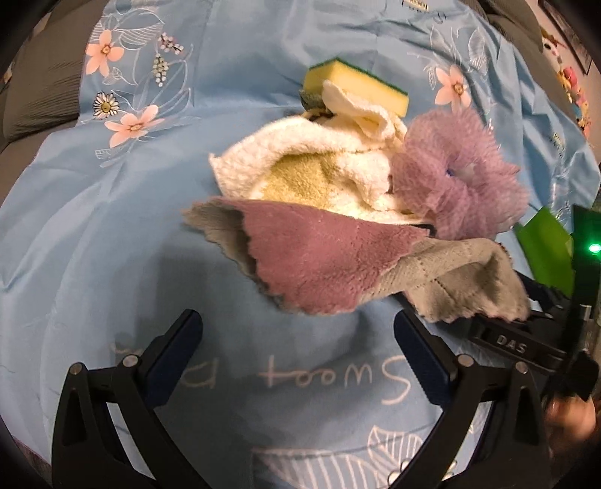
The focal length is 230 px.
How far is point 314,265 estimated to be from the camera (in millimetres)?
119

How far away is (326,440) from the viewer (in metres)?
0.08

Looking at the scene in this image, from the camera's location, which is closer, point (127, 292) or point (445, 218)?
point (127, 292)

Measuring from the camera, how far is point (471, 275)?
0.375 ft

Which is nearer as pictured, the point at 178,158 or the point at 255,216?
the point at 255,216

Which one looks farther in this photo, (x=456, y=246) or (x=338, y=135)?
(x=338, y=135)

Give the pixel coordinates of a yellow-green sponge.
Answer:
(357, 87)

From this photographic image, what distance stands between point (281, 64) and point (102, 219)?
28.7 centimetres

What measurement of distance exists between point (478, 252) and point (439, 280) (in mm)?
31

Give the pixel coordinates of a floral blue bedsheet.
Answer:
(94, 226)

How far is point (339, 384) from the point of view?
10.4 cm

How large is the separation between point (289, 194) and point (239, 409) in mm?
143

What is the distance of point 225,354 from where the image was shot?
104 mm

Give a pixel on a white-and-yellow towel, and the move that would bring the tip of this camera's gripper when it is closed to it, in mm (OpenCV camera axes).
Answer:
[308,173], offset (6, -87, 29)

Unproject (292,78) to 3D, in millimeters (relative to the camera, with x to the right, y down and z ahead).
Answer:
(-11, -234, 260)

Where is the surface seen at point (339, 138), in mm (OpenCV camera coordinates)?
(26, -72, 141)

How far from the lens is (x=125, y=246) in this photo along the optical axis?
0.411ft

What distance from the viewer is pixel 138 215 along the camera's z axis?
0.14 m

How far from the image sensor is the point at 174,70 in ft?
0.77

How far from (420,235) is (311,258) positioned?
6.9 cm
